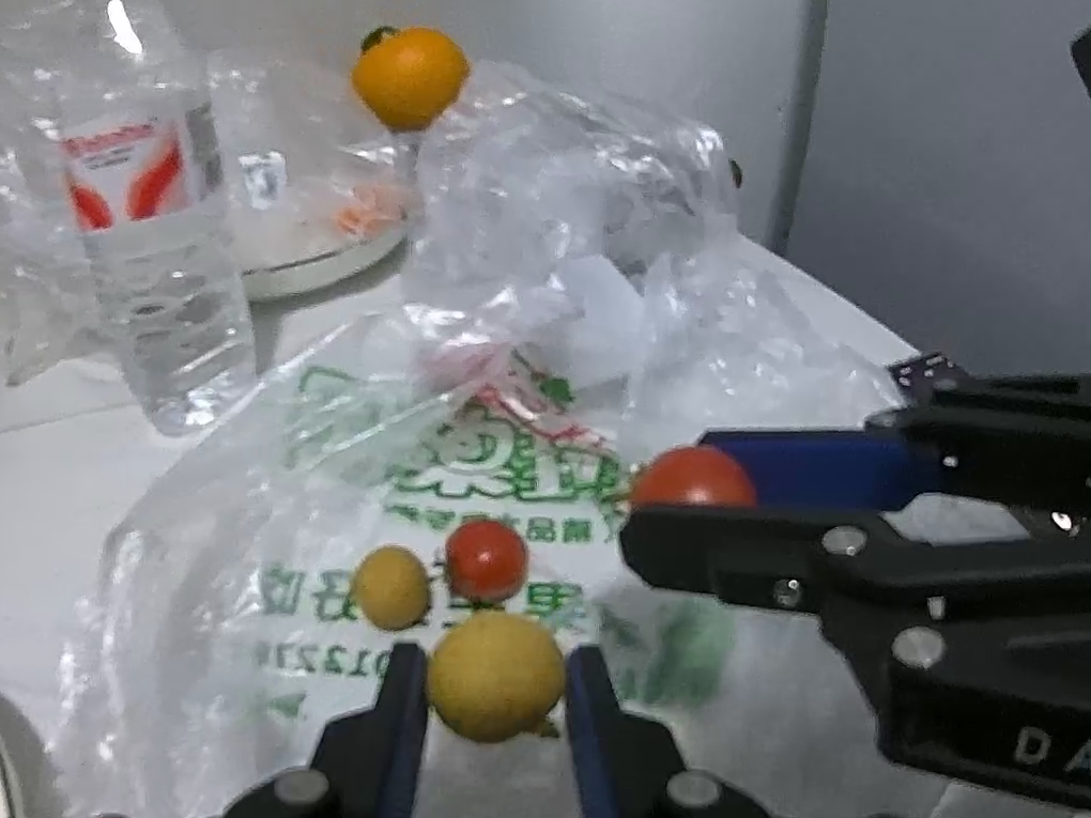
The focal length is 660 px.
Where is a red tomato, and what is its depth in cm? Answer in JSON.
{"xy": [487, 557], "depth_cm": 21.0}
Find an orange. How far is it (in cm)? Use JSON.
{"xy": [410, 75], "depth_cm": 42.6}
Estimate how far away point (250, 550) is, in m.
0.218
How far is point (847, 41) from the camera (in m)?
0.407
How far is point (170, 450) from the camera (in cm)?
28.0
